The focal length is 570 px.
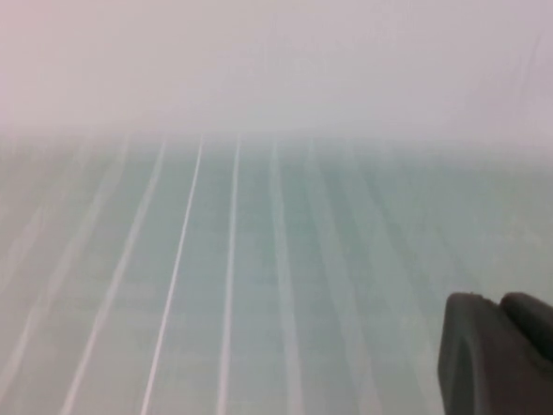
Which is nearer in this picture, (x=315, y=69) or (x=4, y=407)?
(x=4, y=407)

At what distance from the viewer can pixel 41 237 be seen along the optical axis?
21.60 inches

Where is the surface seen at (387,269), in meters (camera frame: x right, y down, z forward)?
(0.101, 0.057, 0.521)

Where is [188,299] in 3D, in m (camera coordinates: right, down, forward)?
(-0.072, 0.076, 0.465)

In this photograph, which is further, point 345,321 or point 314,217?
point 314,217

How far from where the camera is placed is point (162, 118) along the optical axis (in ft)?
2.433

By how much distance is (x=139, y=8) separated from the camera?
2.225ft

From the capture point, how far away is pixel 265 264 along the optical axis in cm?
51.9

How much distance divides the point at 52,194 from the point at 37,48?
19.3cm

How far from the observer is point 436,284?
0.505 m

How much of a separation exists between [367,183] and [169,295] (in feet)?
1.045

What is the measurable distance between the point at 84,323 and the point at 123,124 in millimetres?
371

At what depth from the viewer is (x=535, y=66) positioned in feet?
2.368

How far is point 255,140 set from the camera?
2.484ft

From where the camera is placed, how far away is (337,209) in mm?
628

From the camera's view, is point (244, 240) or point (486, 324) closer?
point (486, 324)

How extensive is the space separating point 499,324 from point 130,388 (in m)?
0.325

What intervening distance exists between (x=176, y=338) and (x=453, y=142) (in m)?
0.495

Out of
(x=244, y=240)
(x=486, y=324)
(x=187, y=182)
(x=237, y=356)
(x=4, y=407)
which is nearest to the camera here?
(x=486, y=324)

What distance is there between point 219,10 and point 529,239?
43.0cm

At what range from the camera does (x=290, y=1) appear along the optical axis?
0.679m

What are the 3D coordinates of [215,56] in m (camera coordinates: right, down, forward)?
(-0.075, -0.186, 0.708)

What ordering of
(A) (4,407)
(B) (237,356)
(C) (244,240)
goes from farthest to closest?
(C) (244,240) > (B) (237,356) > (A) (4,407)
